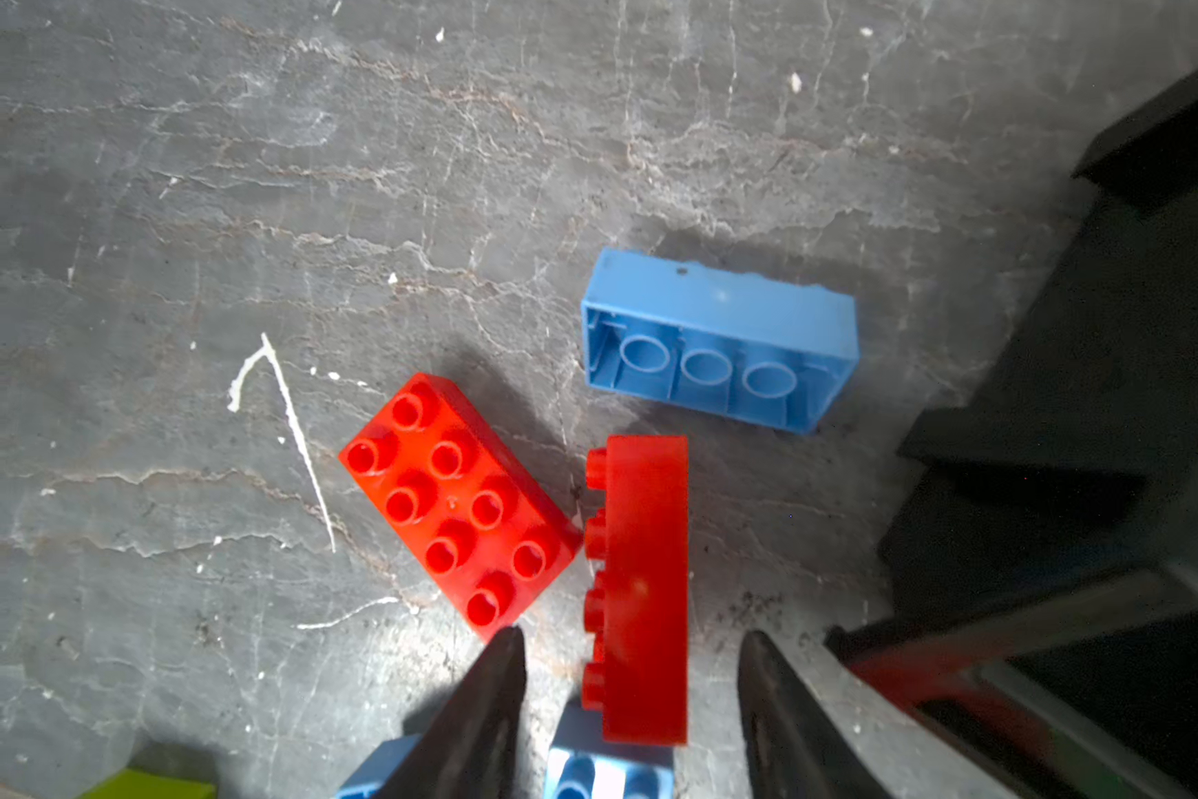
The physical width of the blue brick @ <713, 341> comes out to 1.4 in.
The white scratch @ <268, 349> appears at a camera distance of 5.9 in.
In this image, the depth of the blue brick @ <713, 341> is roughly 4.5 in.
